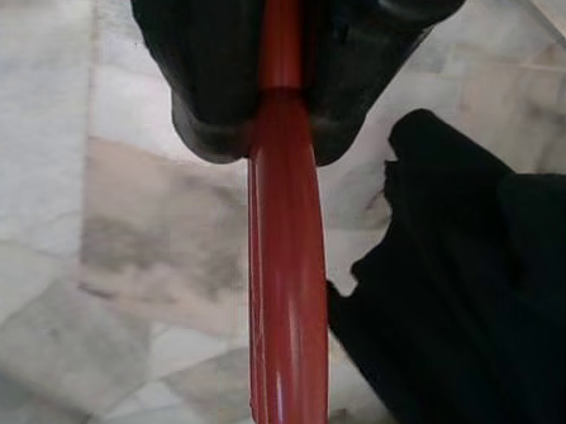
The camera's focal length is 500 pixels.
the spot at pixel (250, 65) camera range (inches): 2.6
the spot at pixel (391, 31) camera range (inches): 2.4
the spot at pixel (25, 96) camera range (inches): 26.4
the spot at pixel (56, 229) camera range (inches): 30.9
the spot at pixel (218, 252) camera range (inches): 34.3
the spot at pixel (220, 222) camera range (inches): 33.1
